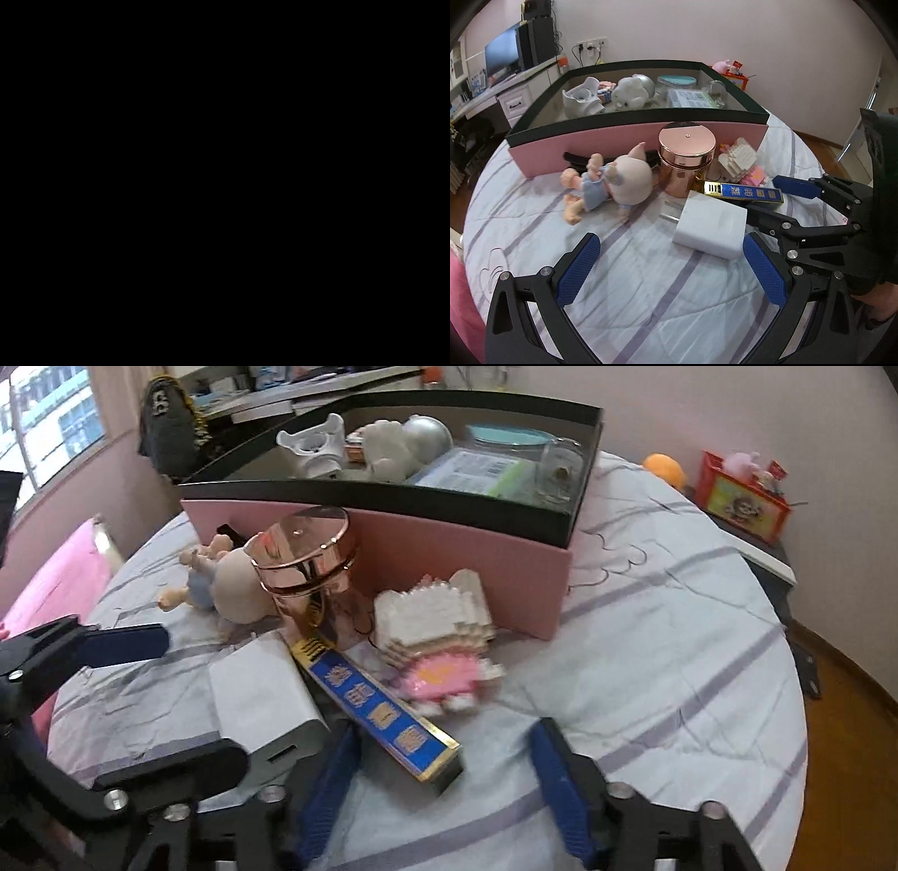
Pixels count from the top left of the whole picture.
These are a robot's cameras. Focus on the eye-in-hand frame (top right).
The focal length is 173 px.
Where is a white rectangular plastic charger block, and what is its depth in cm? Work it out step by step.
Position in the image: (712, 224)
Opposite edges: (705, 253), (722, 200)
Span in pixels = sqrt((722 - 705)^2 + (253 - 200)^2) = 56 px
True span: about 4.1 cm
Depth = focal length * true span / span in pixels = 173 * 4.1 / 56 = 12.7 cm
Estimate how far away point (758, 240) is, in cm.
9.1
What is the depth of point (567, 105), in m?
0.18
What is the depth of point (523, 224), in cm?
11.4
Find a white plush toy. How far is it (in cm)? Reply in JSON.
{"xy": [629, 93], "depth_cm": 19.9}
